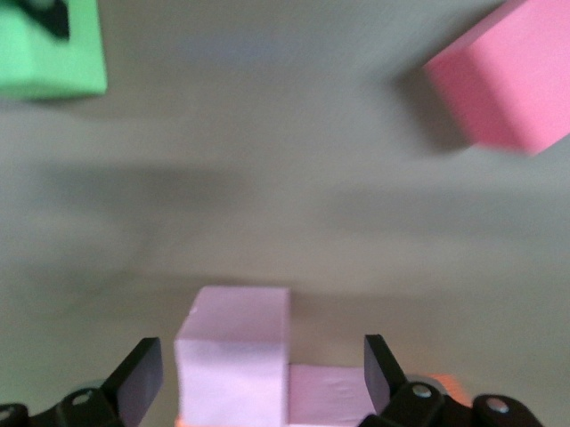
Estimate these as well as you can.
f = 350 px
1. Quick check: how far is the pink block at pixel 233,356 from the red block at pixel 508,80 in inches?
7.5 inches
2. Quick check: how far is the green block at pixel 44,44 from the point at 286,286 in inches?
7.6 inches
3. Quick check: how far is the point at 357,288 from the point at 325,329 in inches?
1.6 inches
